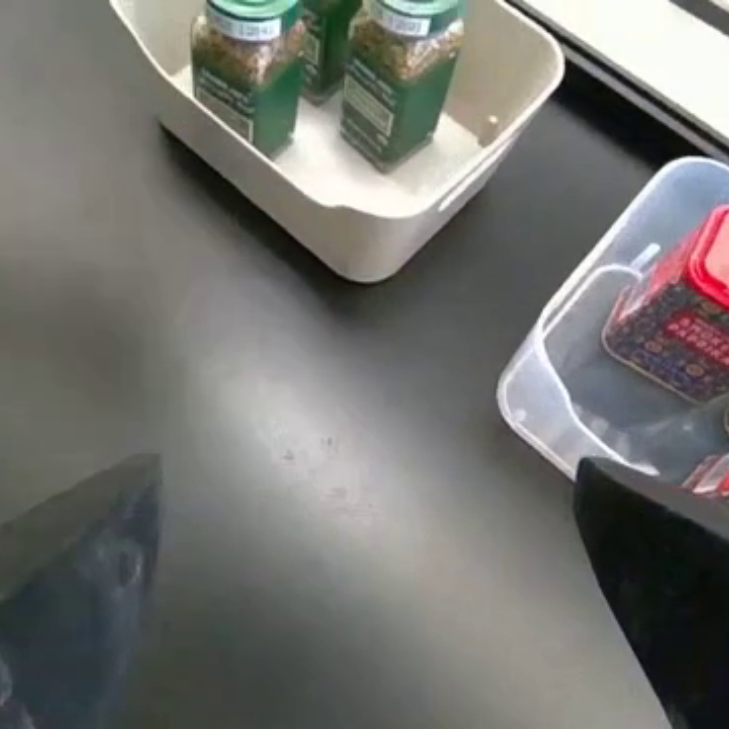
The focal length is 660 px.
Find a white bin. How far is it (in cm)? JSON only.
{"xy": [365, 215], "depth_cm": 28.3}
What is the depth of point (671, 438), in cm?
33.7
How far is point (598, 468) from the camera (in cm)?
10.0
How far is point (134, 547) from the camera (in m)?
0.10
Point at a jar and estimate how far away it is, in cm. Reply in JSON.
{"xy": [248, 31], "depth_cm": 28.2}
